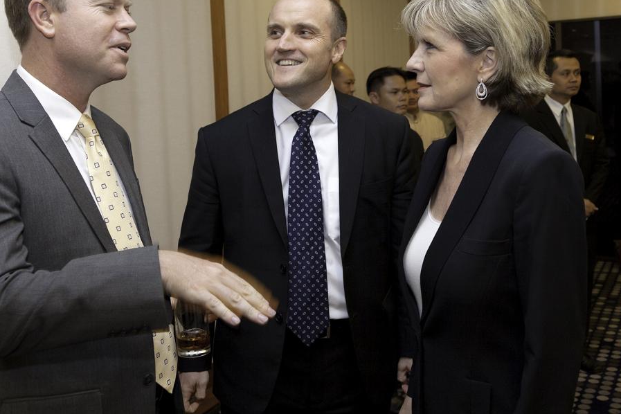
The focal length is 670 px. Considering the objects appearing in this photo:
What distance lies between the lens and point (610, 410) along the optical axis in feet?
11.5

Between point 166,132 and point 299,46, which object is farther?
point 166,132

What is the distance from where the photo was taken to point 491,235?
4.70ft

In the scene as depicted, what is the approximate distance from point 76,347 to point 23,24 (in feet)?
2.33

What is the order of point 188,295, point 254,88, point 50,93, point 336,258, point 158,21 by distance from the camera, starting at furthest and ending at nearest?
point 254,88
point 158,21
point 336,258
point 50,93
point 188,295

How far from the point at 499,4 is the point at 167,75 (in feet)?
8.01

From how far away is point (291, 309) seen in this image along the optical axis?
1882mm

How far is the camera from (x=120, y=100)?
3.31 m

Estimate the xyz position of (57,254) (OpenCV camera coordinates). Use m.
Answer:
(-0.50, 0.09, 1.30)

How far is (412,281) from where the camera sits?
1674mm

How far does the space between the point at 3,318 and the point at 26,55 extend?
0.63m

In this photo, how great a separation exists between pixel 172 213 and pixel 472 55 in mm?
2440

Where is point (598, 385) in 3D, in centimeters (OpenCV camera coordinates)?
(160, 99, 382)

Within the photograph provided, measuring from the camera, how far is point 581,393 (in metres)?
3.73

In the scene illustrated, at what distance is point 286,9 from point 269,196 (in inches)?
23.3

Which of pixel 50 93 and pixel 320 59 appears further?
pixel 320 59

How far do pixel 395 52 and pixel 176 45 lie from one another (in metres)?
3.51

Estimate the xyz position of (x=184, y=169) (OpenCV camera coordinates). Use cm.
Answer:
(-72, -21, 377)

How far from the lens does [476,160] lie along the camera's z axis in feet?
4.96

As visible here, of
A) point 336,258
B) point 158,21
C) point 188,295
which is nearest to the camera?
point 188,295

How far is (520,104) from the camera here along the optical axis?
1589mm

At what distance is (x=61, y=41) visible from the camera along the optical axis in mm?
1418
